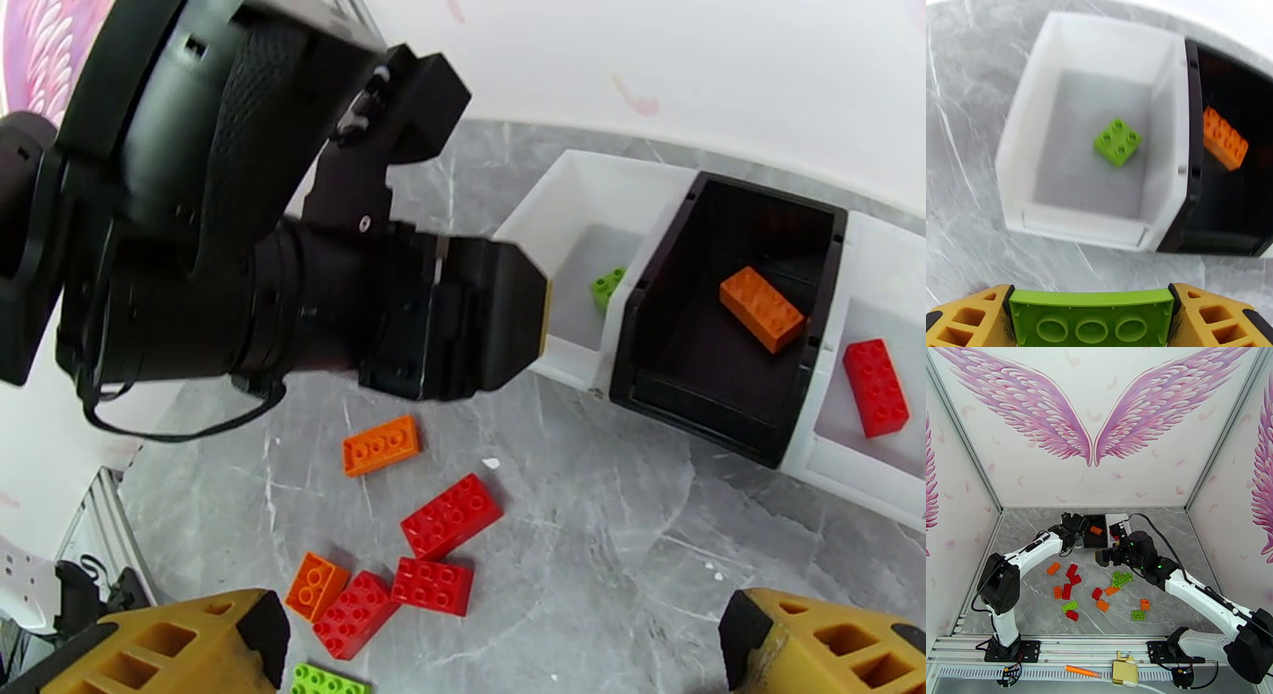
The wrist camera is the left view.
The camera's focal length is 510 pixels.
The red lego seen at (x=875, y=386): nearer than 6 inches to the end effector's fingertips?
no

